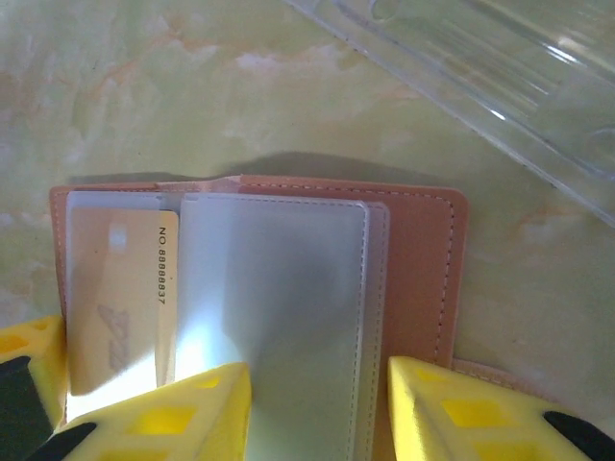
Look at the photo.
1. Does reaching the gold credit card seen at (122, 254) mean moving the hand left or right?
left
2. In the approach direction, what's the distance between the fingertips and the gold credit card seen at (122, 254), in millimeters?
44 mm
